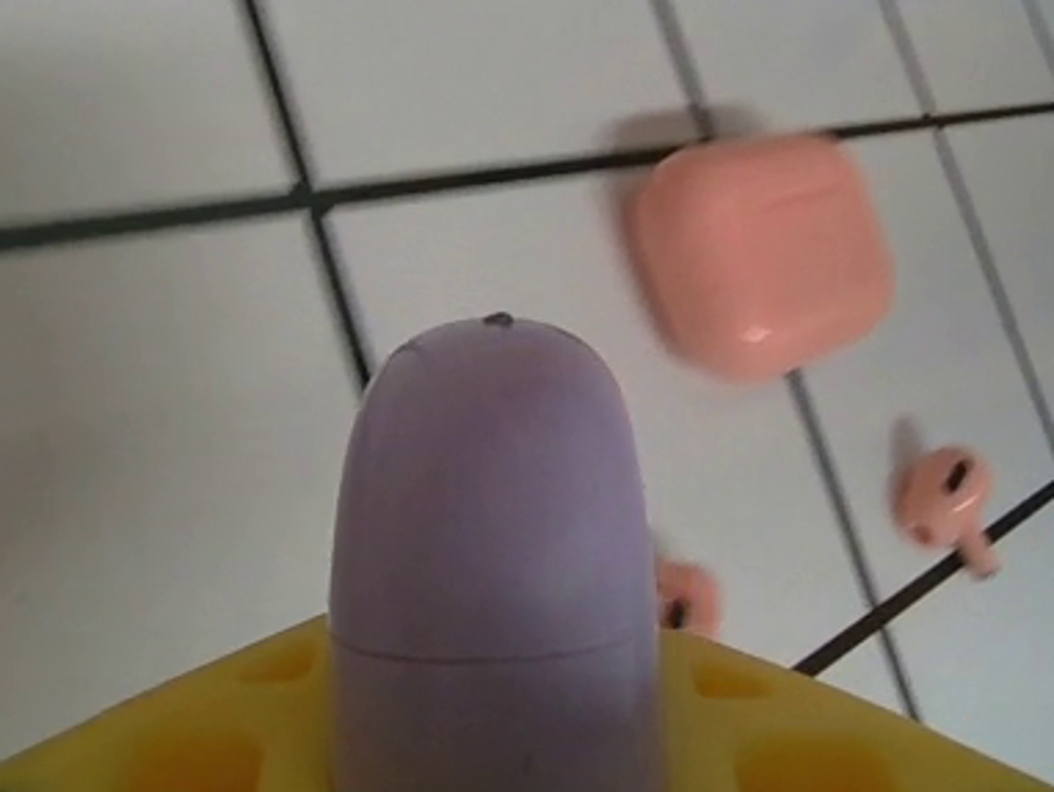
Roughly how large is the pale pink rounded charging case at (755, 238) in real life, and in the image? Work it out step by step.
True size ~ 4.3 cm
Opposite edges: (723, 144), (800, 365)
Apparent size = sqrt((800 - 723)**2 + (365 - 144)**2) = 234 px
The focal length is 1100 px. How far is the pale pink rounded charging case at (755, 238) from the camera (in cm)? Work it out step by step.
Depth = focal length * true size / apparent size = 1100 * 4.3 / 234 = 20.2 cm
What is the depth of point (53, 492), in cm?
12.7
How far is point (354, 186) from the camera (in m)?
0.168
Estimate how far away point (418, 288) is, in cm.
17.0
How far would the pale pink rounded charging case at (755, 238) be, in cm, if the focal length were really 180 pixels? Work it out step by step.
Depth = focal length * true size / apparent size = 180 * 4.3 / 234 = 3.3 cm
